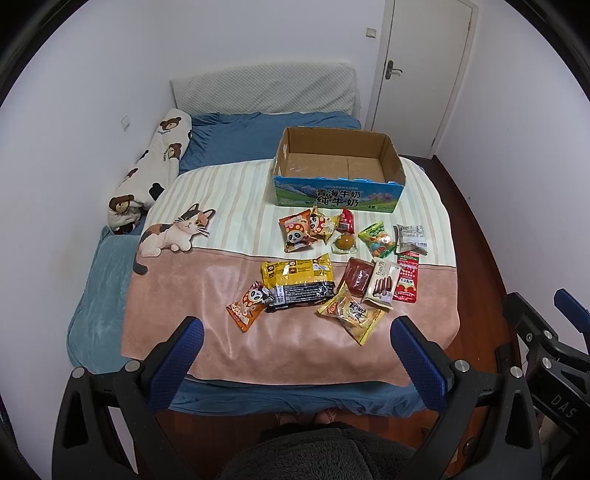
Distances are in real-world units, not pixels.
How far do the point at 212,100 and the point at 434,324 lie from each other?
6.087 ft

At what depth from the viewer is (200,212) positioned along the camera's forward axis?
0.559 m

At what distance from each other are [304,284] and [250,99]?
153.9 centimetres

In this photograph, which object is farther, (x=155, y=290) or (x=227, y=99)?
(x=227, y=99)

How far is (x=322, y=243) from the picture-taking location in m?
0.538

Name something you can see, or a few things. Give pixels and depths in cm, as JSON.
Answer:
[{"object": "open cardboard milk box", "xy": [337, 184], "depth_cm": 50.4}, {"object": "round golden cake", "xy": [344, 243], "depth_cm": 52.2}, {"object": "grey-white packet", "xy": [410, 238], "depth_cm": 51.5}, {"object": "brown bar", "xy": [358, 276], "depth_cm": 48.0}, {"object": "small red packet", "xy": [347, 220], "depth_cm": 54.1}, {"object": "red sachet", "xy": [406, 276], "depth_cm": 47.9}]

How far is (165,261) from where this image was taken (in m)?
0.495

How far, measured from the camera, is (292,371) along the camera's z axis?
1.349 ft

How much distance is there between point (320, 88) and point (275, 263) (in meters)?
1.481

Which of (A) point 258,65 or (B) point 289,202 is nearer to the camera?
(B) point 289,202

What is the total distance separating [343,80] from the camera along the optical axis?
4.170 feet

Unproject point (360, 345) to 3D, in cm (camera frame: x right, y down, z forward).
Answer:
(13.2, 19.8, 43.2)

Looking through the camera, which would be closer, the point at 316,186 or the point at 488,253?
the point at 316,186

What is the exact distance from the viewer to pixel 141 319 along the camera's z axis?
0.433 metres

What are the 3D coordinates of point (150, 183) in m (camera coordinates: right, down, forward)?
(-0.730, -0.338, 0.921)

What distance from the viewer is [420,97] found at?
135.1cm

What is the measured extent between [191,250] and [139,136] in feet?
3.846

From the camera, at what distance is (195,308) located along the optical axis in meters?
0.450
